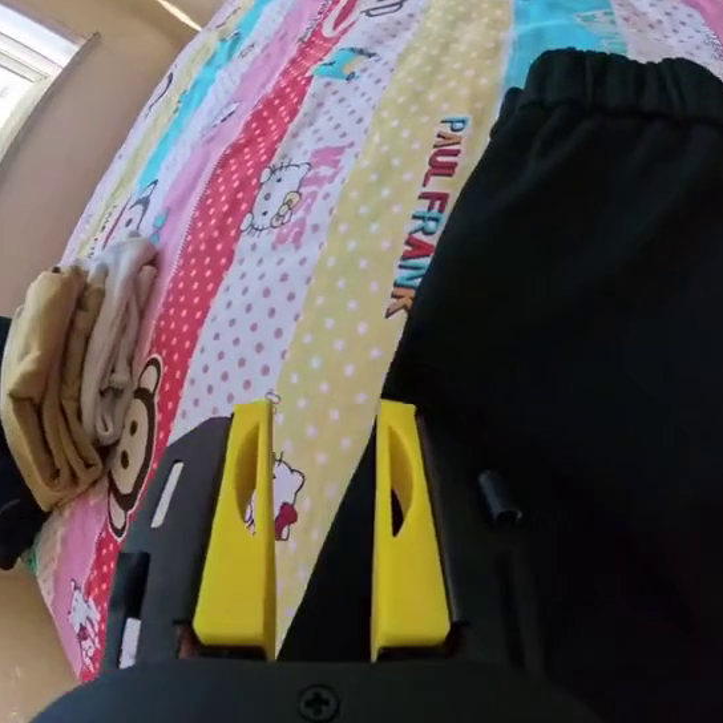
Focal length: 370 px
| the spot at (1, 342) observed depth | 44.0 cm |
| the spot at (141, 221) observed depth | 45.9 cm |
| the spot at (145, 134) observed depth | 62.9 cm |
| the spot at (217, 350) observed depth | 27.9 cm |
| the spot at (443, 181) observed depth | 22.7 cm |
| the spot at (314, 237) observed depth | 26.6 cm |
